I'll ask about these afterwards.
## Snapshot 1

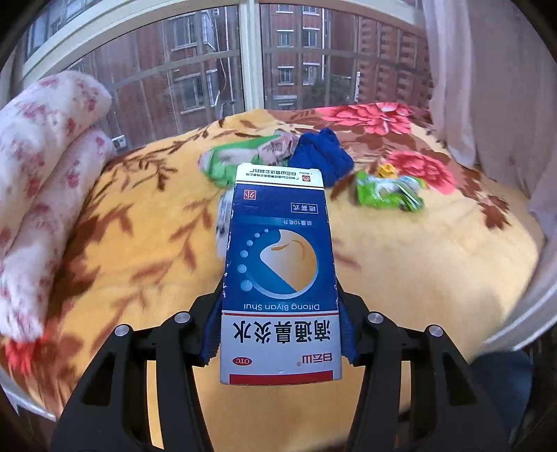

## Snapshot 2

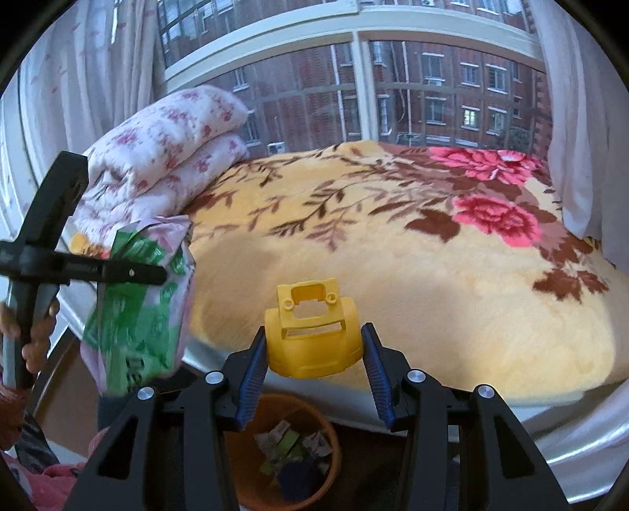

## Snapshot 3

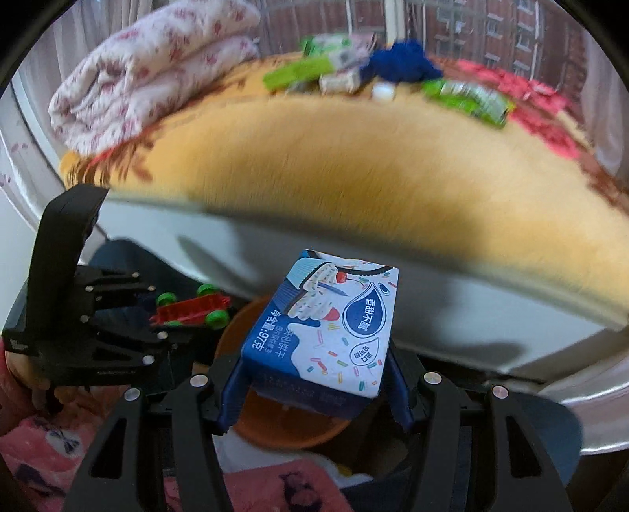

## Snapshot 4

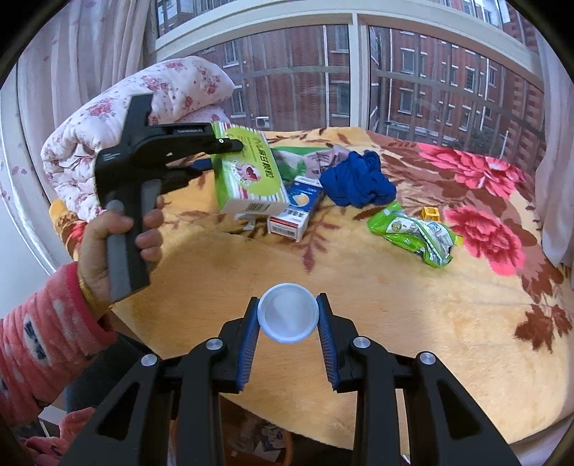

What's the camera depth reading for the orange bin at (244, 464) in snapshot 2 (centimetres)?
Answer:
The camera is 40 cm from the orange bin at (244, 464) in snapshot 2.
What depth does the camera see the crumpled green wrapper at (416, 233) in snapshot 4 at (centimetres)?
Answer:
Its depth is about 26 cm.
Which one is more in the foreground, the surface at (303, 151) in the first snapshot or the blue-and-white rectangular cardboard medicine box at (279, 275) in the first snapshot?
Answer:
The blue-and-white rectangular cardboard medicine box at (279, 275) in the first snapshot is closest.
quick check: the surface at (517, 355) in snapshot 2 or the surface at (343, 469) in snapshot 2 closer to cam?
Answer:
I'd say the surface at (517, 355) in snapshot 2.
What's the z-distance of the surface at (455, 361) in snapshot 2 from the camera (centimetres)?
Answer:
Close to 19 cm.
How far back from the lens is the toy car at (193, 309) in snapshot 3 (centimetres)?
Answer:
That's 19 cm.
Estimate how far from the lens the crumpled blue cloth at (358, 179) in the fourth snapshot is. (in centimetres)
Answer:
The camera is 31 cm from the crumpled blue cloth at (358, 179) in the fourth snapshot.
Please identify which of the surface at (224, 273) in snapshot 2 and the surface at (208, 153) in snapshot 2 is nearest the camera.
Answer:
The surface at (224, 273) in snapshot 2, by the look of it.
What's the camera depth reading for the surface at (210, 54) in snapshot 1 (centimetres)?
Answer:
Maybe 49 cm.
